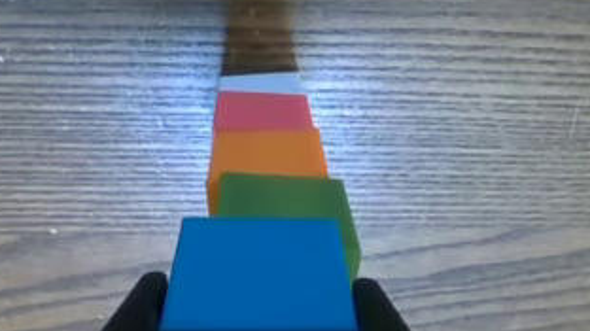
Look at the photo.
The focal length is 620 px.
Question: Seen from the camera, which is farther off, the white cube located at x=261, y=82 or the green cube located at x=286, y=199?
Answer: The white cube

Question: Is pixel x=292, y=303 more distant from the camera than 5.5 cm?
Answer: Yes

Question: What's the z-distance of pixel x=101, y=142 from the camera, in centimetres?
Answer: 20.7 cm

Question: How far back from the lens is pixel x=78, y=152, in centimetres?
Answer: 20.8 cm

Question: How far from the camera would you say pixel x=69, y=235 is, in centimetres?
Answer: 22.3 cm

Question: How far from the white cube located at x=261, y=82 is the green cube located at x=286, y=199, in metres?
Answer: 0.079 m

